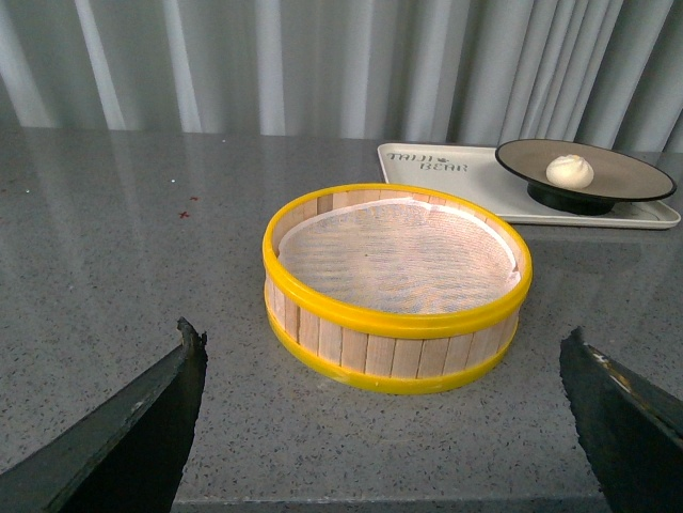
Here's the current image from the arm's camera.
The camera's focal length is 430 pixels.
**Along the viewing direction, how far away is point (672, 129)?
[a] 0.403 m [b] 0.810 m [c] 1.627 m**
[b]

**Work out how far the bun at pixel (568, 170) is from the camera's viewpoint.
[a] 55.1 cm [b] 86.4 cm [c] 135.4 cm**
[a]

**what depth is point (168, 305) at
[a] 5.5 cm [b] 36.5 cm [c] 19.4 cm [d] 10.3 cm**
[b]

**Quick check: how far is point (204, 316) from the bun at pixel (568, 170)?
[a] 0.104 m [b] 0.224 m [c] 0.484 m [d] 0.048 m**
[c]

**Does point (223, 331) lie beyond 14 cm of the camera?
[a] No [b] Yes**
[b]

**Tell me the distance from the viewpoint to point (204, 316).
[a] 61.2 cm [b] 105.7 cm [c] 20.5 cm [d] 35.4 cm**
[d]

